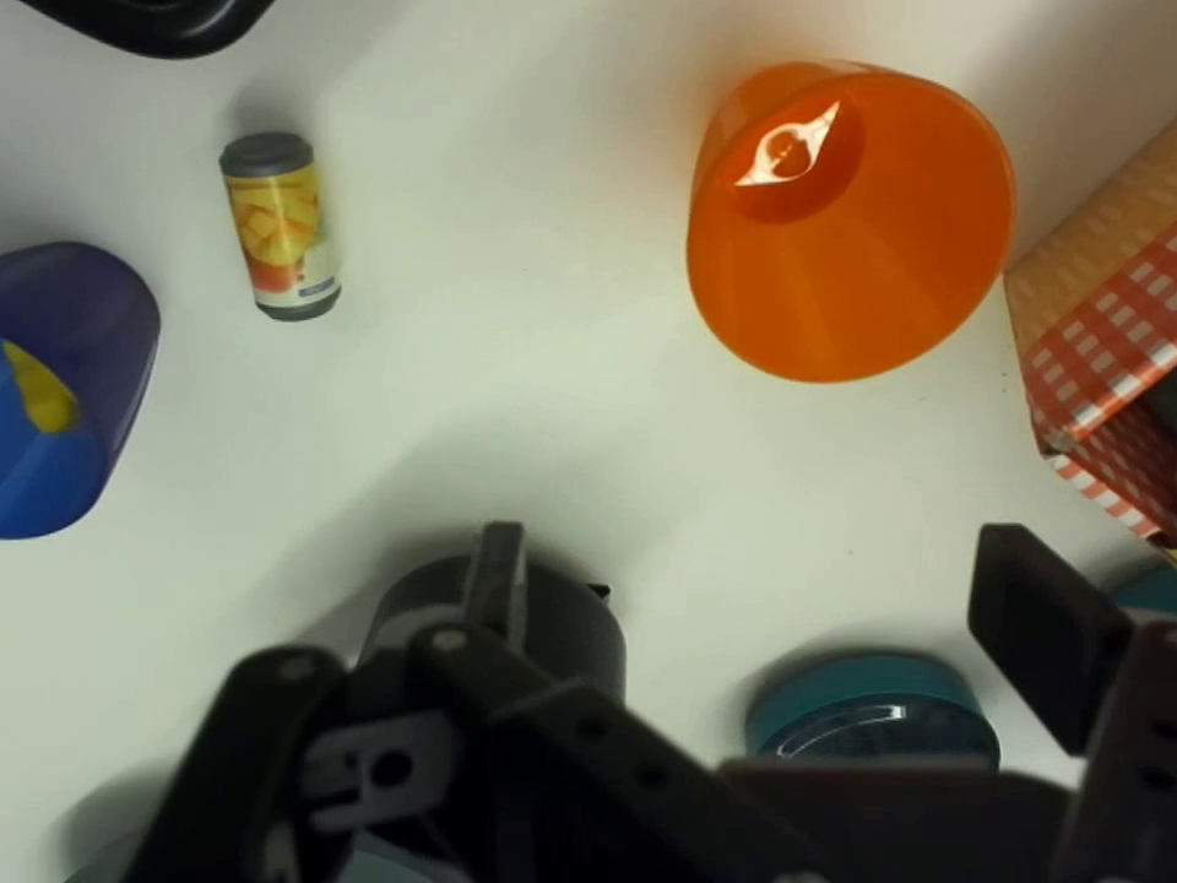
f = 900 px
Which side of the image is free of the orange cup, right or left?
left
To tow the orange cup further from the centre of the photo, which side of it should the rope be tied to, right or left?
right
